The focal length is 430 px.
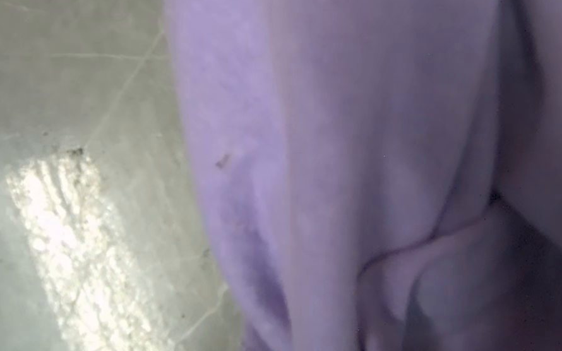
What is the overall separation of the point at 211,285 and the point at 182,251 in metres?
0.010

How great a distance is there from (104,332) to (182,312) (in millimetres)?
17

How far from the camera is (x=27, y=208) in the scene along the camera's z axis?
4.36 inches

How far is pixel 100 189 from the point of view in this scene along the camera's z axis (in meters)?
0.110

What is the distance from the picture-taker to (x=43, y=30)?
11.0 centimetres

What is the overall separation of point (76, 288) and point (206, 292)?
0.029 metres

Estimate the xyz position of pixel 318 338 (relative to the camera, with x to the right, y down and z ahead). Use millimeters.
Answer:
(7, 25, 74)

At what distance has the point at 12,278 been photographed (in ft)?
0.365

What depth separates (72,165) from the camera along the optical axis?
110 millimetres

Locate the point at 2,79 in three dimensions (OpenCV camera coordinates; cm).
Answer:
(-6.5, -2.3, 11.0)

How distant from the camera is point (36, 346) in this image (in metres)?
0.112

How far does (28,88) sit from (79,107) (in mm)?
12

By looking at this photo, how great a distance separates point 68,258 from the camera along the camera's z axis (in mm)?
111

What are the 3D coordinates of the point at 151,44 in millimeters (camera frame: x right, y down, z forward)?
(-32, -31, 109)

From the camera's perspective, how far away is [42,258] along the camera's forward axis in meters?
0.111

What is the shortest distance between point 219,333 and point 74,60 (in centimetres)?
7.1

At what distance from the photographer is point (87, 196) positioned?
11.0 centimetres
